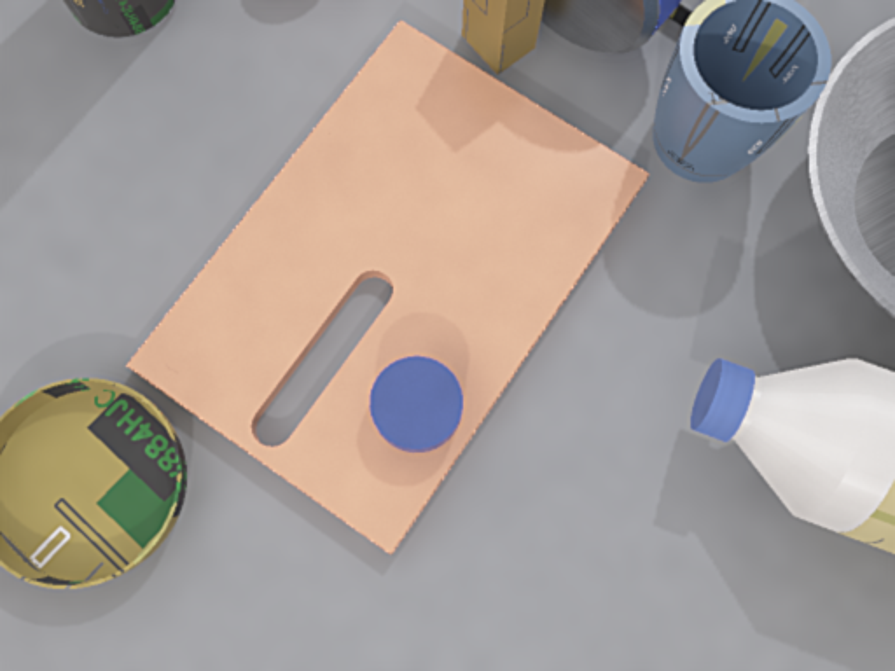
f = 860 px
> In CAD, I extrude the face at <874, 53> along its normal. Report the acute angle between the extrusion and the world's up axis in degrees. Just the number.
59
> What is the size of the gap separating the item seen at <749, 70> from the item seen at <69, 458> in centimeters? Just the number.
24.0
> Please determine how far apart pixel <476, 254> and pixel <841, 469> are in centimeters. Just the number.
16.6
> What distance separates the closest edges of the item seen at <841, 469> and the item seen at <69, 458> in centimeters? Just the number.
20.3
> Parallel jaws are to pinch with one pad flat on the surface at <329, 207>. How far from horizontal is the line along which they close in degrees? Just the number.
90
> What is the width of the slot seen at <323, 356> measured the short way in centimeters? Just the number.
1.8
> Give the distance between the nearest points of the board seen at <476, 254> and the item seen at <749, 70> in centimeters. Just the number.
1.1
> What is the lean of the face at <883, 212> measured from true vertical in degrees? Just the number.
90
